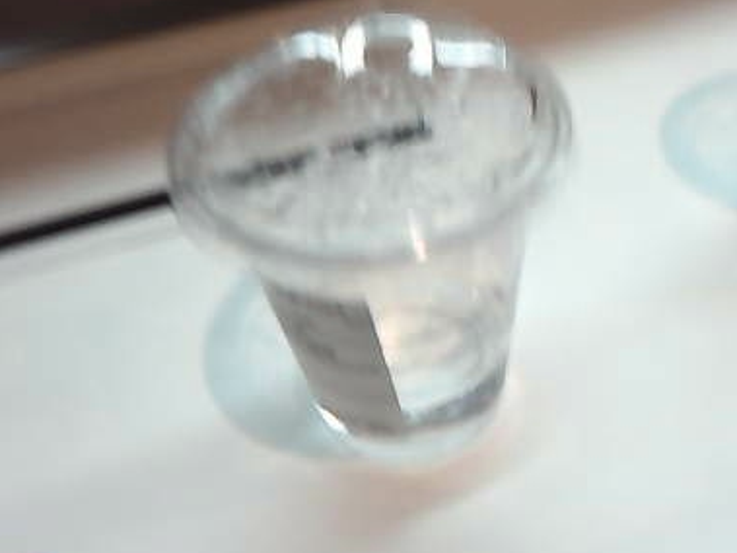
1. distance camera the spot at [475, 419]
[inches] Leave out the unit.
10.5
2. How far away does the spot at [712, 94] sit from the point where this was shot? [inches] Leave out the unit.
15.0
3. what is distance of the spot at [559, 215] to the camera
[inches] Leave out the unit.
13.3
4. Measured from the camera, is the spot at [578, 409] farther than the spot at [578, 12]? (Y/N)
N
